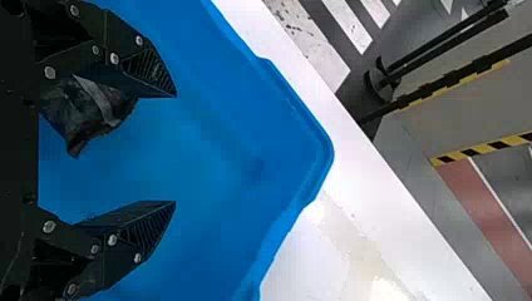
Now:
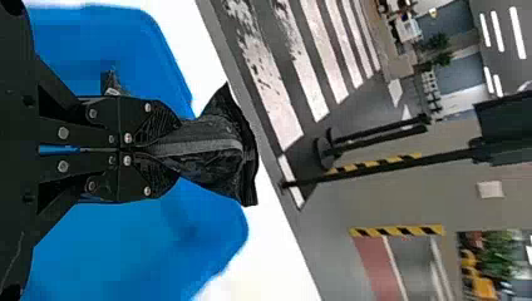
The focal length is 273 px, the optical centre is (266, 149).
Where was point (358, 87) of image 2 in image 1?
[398, 3]
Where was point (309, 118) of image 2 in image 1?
[353, 52]
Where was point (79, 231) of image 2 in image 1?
[120, 182]
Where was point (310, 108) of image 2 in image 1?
[351, 42]
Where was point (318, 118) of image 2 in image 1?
[362, 50]
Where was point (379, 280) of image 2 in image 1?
[476, 206]
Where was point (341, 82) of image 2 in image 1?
[379, 3]
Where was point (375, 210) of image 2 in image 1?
[456, 130]
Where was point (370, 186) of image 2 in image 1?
[443, 105]
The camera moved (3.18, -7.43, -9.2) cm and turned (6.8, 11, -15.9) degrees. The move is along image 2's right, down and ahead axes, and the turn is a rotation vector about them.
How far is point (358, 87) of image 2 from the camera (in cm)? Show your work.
Match in image 1: (398, 3)
Lens distortion: small
Without the rotation = (398, 3) rotated by (-6.8, -11, 15.9) degrees = (360, 81)
Shift in y = 81 - 87 = -6 px, too small to triangulate
Estimated depth ~ 405.5 cm
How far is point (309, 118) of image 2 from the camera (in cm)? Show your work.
Match in image 1: (353, 52)
Lens distortion: small
Without the rotation = (353, 52) rotated by (-6.8, -11, 15.9) degrees = (314, 109)
Shift in y = 109 - 118 = -9 px, too small to triangulate
Estimated depth ~ 249.2 cm
